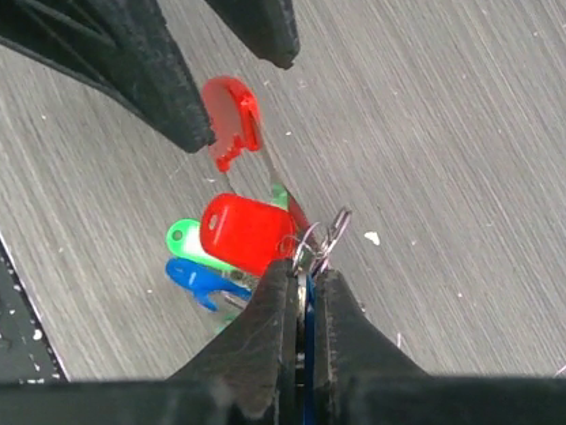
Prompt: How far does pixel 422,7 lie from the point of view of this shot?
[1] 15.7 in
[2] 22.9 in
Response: 1

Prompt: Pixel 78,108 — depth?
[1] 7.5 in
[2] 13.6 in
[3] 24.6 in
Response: 2

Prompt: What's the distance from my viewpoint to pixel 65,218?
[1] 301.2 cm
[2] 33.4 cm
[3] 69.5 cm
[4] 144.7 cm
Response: 2

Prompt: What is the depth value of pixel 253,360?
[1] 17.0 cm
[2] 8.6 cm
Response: 2

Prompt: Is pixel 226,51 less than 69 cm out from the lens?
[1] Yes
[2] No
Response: 1

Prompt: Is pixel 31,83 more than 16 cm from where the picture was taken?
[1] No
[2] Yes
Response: 2

